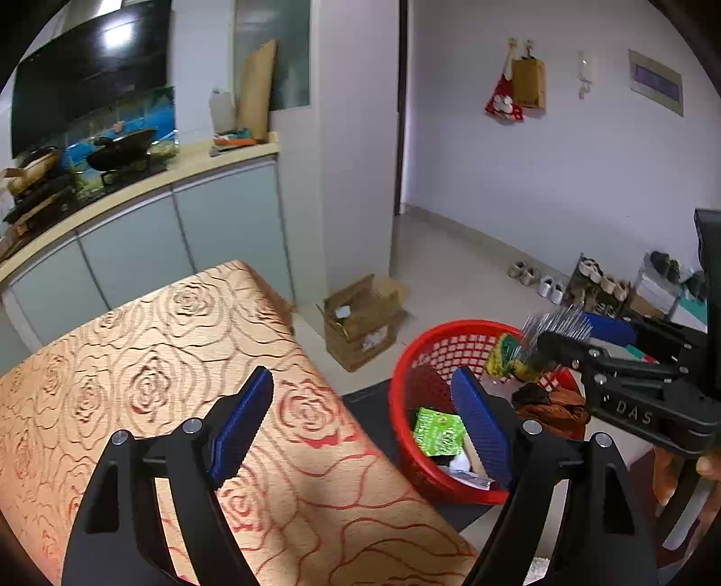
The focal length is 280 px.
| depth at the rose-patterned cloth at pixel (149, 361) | 23.3 centimetres. |
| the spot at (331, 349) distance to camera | 108.5 centimetres. |
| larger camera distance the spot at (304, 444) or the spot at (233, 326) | The spot at (233, 326). |
